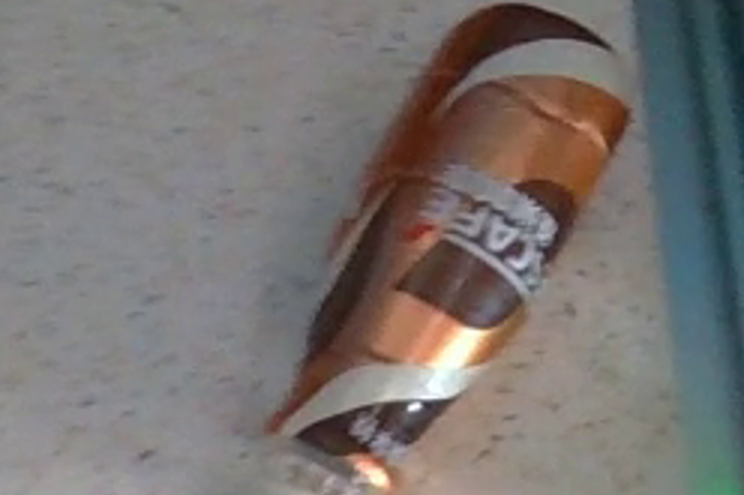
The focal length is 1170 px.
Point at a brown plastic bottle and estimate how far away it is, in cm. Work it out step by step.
Pixel: (499, 145)
Edge pixels: (338, 248), (504, 337)
Size in the image = √((504 - 338)² + (337 - 248)²) = 188 px
Physical size ≈ 4.8 cm
Distance = focal length × physical size / size in the image = 1170 × 4.8 / 188 = 29.9 cm
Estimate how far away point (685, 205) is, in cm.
37.0
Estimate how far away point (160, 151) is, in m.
0.368
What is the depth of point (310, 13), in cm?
39.2
